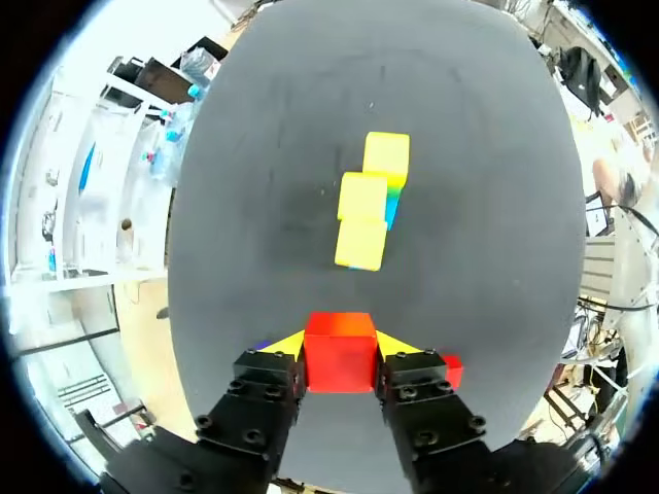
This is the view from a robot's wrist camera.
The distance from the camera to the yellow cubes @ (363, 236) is 0.143 metres.
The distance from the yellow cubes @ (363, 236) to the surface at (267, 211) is 0.160 metres.
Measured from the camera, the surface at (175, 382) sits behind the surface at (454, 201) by 1.060 metres.
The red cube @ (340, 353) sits 0.086 metres from the camera.
